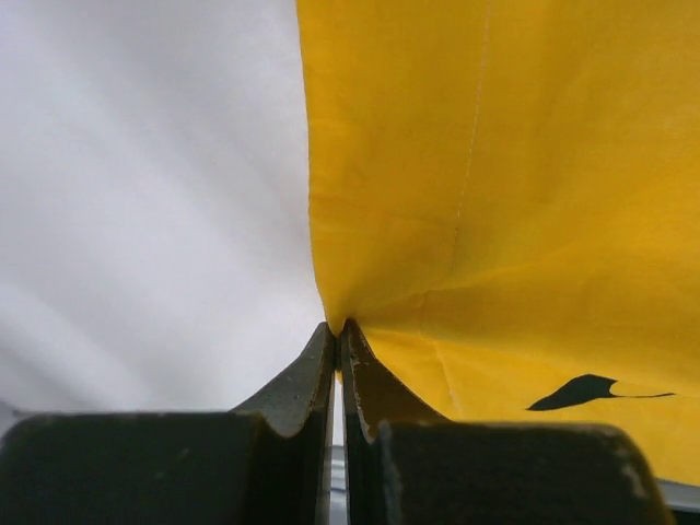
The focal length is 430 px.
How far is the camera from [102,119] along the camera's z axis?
149 mm

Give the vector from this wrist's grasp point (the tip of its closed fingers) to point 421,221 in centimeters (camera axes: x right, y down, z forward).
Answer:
(2.7, -3.5, -1.0)

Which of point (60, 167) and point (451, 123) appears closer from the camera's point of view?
point (451, 123)

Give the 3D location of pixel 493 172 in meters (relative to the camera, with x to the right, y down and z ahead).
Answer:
(0.042, -0.027, 0.123)

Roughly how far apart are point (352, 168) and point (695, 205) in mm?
95

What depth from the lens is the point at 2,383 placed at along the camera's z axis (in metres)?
0.519

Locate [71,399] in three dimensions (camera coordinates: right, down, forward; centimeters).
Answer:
(-31.4, 15.1, 47.9)

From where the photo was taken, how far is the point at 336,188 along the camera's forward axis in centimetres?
13.9

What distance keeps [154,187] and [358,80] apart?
97 mm

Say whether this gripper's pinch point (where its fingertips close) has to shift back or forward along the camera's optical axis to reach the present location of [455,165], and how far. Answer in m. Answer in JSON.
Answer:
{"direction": "back", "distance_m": 0.024}

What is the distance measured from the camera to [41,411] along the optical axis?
58.5cm

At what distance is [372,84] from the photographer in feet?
0.377

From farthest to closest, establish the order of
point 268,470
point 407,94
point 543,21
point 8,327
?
point 8,327
point 407,94
point 543,21
point 268,470

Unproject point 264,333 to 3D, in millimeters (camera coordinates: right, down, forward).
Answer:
(-46, 36, 228)

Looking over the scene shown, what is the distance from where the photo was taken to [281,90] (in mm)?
122

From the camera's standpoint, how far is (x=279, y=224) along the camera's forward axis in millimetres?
163

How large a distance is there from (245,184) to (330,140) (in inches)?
1.59

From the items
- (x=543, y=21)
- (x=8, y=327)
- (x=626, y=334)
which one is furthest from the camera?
(x=8, y=327)

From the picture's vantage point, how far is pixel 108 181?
6.84 inches

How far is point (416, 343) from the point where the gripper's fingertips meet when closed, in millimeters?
40

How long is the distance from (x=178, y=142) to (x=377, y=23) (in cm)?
8.1

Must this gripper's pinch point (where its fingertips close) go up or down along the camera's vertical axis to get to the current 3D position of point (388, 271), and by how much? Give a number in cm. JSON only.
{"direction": "up", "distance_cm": 1.8}

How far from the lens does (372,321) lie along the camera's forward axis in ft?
0.529

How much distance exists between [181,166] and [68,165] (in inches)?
2.24

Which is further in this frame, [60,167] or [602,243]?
[60,167]

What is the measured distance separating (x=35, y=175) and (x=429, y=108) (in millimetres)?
174

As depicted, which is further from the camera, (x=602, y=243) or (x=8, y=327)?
(x=8, y=327)
